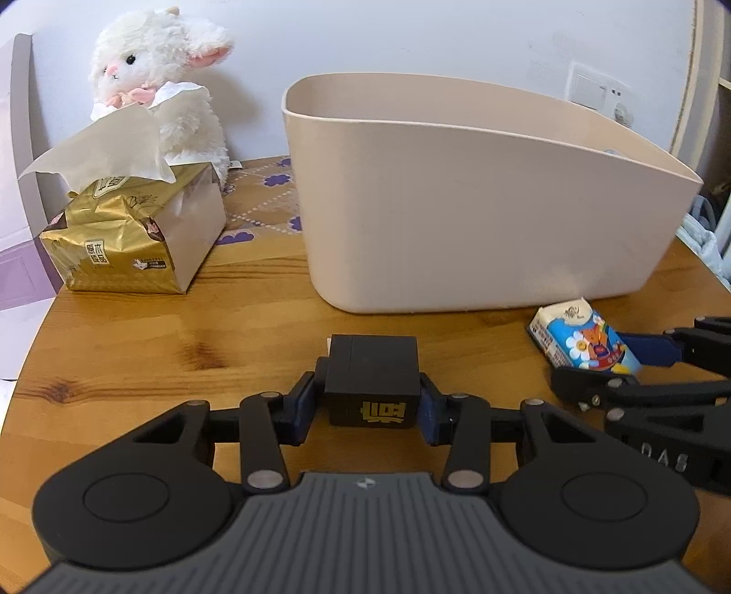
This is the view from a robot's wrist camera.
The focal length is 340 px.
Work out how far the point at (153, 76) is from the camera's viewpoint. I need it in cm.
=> Approximately 21.7 cm
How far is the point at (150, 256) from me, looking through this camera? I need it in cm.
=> Approximately 19.1 cm
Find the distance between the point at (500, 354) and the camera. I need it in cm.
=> Approximately 18.7 cm
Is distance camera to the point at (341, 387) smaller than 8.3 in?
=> Yes
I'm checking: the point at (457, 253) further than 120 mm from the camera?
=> Yes
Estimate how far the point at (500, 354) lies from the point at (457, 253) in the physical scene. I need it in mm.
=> Approximately 69 mm
